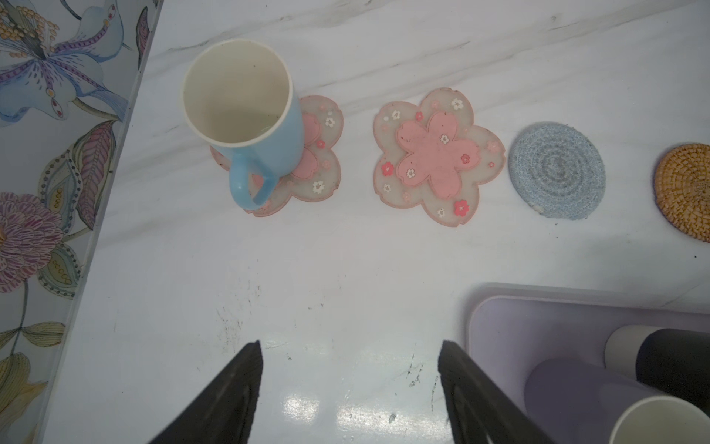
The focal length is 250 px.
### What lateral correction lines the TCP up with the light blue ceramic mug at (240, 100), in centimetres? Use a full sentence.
Measured sideways from the fingers, the position of the light blue ceramic mug at (240, 100) is 10.4 centimetres left.

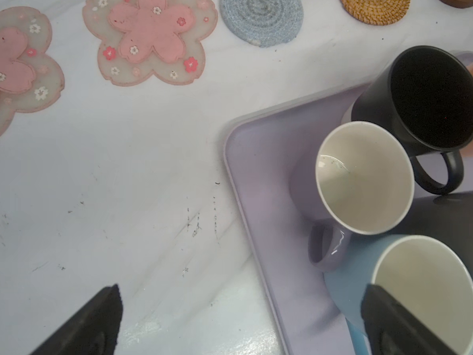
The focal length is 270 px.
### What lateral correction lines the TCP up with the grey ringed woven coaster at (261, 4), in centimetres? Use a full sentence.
Measured sideways from the fingers, the position of the grey ringed woven coaster at (261, 4) is 2.3 centimetres right.

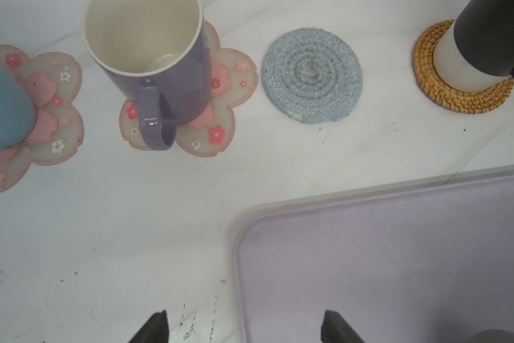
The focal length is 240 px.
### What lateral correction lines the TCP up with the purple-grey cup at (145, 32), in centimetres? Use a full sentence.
Measured sideways from the fingers, the position of the purple-grey cup at (145, 32) is 9.2 centimetres left.

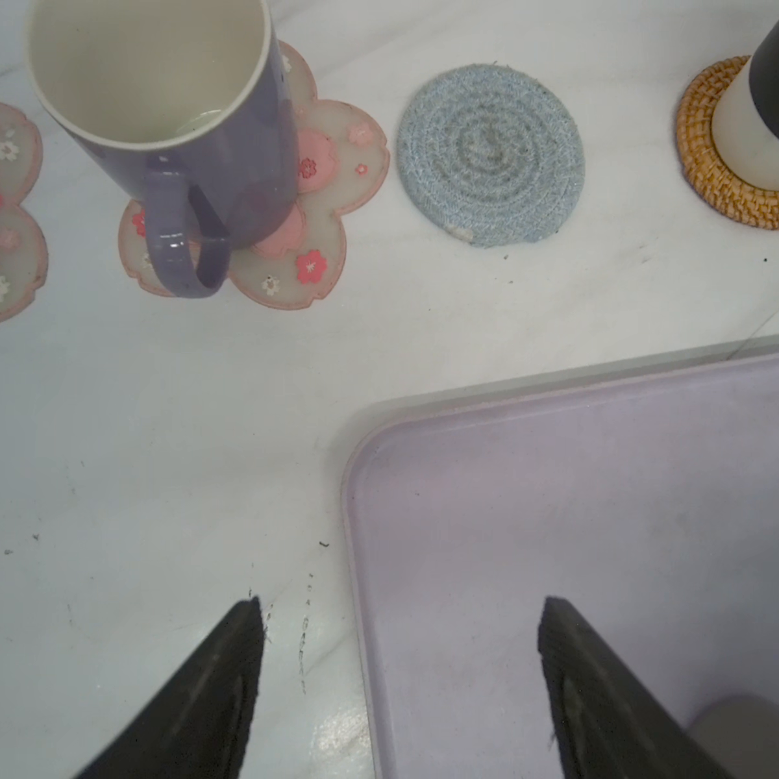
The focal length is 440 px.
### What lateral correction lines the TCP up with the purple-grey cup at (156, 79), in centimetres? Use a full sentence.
Measured sideways from the fingers, the position of the purple-grey cup at (156, 79) is 11.7 centimetres left.

